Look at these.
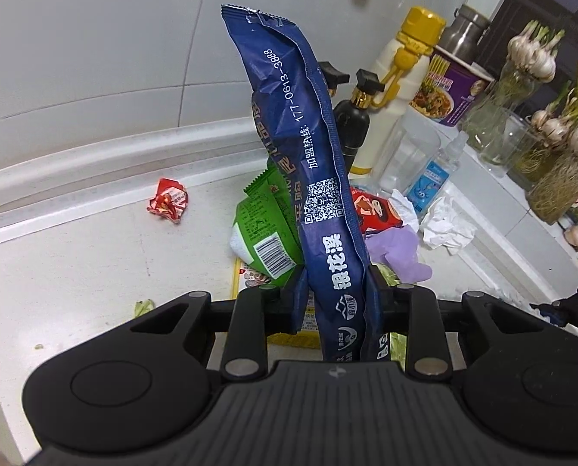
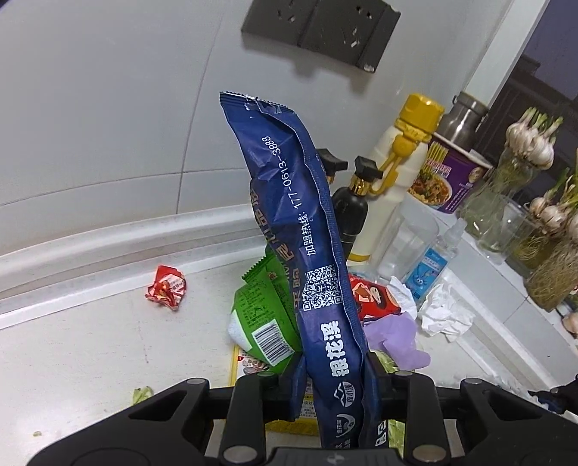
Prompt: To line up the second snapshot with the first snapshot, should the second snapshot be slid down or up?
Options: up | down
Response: up

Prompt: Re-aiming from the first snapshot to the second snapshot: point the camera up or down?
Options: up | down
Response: up

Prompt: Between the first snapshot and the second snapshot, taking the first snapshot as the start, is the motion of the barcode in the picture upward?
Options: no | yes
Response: no

